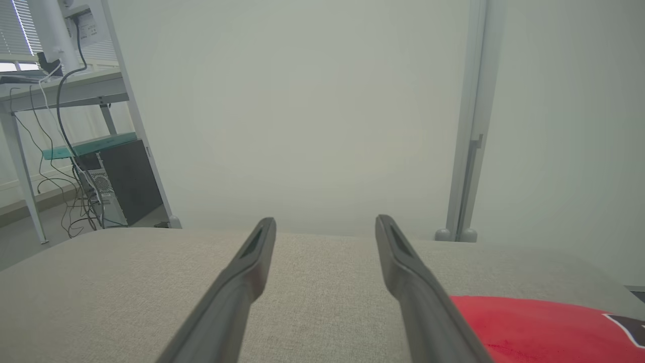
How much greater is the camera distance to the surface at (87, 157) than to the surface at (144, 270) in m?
About 0.725 metres.
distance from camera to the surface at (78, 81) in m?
About 0.777 metres.
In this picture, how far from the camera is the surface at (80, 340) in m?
About 0.267 metres.
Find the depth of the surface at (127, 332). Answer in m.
About 0.270 metres.
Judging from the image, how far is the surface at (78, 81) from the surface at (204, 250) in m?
About 0.843 metres.
